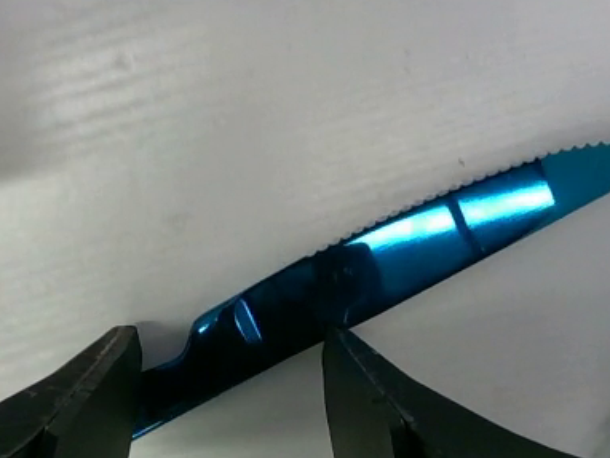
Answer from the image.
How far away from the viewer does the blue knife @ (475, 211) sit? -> Close to 15.1 centimeters.
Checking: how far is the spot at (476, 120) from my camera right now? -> Approximately 15.1 centimeters.
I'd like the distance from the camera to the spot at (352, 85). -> That's 14.7 centimeters.
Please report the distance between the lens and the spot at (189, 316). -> Approximately 14.8 centimeters.
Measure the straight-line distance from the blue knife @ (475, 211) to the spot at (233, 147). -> Just about 5.8 centimeters.
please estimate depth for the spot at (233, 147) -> About 14.6 centimeters from the camera.
